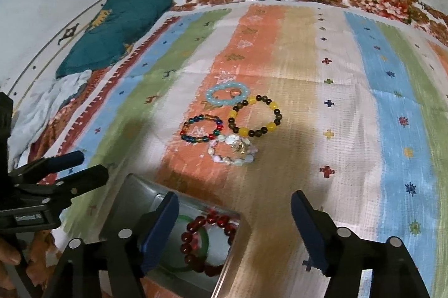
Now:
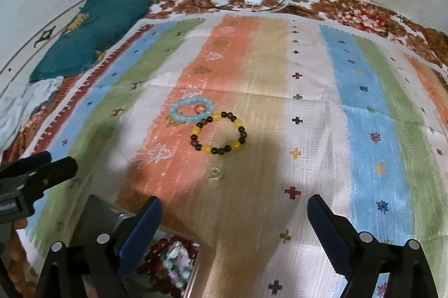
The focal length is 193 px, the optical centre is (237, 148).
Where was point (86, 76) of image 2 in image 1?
[115, 68]
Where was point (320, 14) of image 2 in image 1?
[344, 1]
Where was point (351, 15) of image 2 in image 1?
[374, 2]
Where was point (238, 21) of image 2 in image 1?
[264, 10]
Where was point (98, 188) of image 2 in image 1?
[135, 169]
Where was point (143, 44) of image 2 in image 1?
[172, 35]
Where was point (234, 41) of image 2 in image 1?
[263, 30]
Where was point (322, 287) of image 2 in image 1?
hidden
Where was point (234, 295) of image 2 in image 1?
[269, 272]
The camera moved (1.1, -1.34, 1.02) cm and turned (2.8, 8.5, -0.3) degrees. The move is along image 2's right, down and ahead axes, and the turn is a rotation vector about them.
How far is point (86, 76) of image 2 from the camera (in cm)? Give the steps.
Match in image 1: (115, 68)
Lens distortion: too large to triangulate
Depth ~ 44.4 cm
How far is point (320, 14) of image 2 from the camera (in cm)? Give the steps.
Match in image 1: (344, 1)
Lens distortion: too large to triangulate
Depth ~ 55.1 cm
